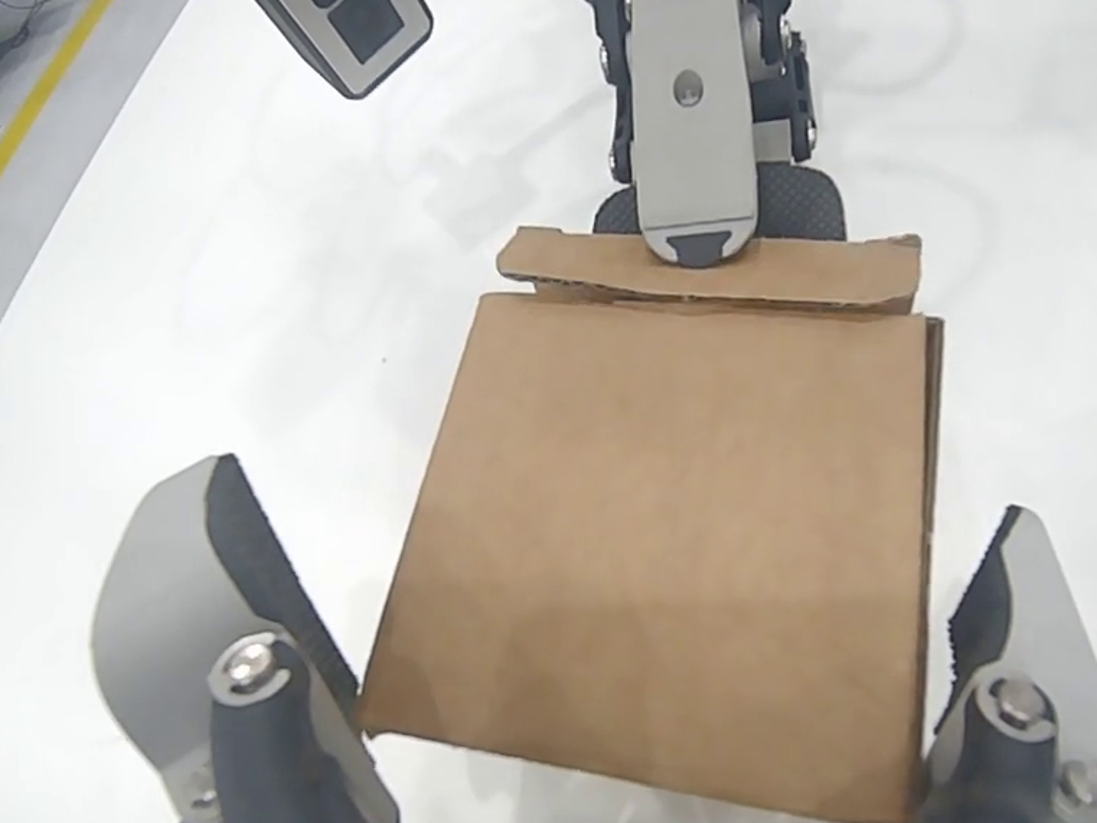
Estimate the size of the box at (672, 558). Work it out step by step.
Physical span ≈ 8.8 cm
Endpoints: (631, 779), (729, 263)
Span in pixels = √((729 − 631)² + (779 − 263)²) = 525 px
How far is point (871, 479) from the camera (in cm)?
10.6
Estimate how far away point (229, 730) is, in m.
0.07
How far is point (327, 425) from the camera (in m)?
0.23
